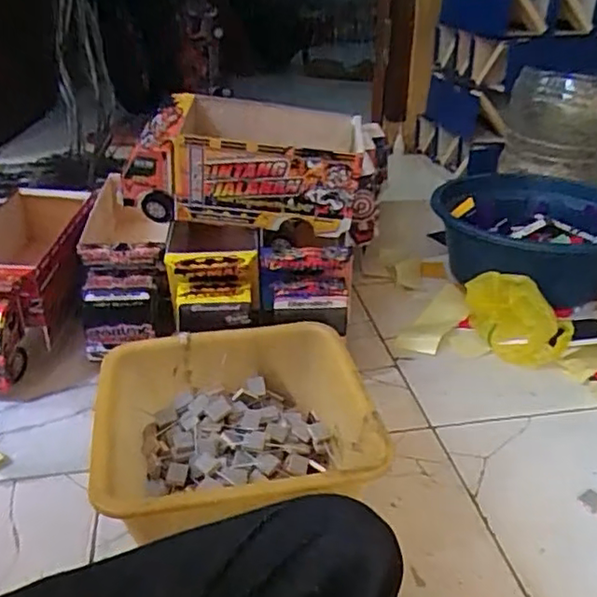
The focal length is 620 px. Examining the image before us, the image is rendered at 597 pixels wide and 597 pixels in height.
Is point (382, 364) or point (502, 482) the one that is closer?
point (502, 482)

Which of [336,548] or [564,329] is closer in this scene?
[336,548]

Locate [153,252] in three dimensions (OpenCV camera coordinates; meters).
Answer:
(-0.199, -0.063, 0.856)

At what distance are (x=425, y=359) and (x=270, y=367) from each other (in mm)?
258

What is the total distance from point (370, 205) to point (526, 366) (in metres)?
0.379

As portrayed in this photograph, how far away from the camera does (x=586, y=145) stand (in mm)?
1250

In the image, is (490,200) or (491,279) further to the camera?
(490,200)

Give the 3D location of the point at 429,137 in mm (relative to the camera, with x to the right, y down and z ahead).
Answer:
(336, -412, 1597)

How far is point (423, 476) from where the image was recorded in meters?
0.704

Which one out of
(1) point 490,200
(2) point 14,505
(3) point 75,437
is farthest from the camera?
(1) point 490,200

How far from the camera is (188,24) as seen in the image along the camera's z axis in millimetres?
2010

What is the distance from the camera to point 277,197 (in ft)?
2.775

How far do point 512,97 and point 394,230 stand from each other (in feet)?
1.193

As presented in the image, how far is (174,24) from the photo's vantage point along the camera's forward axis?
2145 millimetres

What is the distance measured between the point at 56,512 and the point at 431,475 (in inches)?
16.30

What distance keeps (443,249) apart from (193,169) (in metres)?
0.555

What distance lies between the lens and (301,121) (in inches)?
34.98

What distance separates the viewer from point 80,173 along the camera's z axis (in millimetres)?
1587

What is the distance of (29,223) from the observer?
105.8 cm

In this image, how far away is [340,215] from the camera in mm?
864

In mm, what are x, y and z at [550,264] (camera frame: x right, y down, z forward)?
(382, -52, 943)

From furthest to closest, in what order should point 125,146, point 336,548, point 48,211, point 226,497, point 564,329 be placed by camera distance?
point 125,146, point 48,211, point 564,329, point 226,497, point 336,548

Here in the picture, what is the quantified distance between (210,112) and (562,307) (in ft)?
2.085
